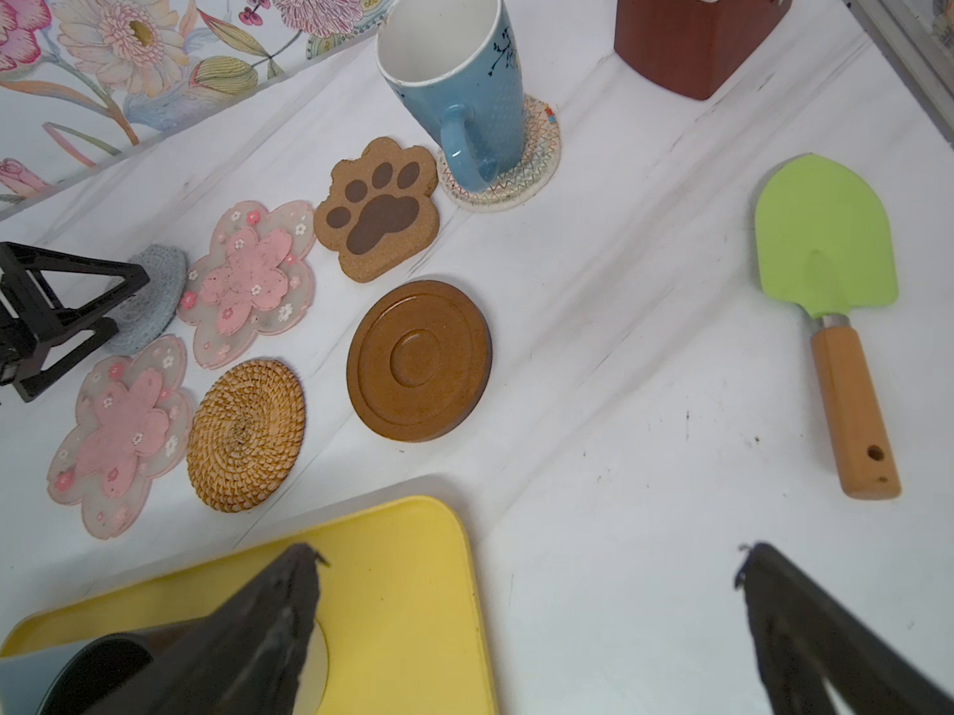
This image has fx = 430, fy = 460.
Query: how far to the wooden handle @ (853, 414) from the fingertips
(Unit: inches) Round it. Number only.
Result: 8
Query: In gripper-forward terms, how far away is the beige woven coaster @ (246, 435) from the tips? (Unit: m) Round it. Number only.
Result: 0.20
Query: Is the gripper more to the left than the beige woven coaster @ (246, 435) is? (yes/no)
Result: no
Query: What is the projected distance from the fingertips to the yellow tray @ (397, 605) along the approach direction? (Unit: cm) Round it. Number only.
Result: 10
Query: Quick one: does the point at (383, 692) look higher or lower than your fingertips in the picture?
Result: lower
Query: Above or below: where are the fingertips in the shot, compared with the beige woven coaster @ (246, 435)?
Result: below
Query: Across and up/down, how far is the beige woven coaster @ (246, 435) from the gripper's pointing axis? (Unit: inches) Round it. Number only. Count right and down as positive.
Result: [-8, 5]
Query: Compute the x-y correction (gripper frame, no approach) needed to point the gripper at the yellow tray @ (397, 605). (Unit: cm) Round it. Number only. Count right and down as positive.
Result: [-8, 18]
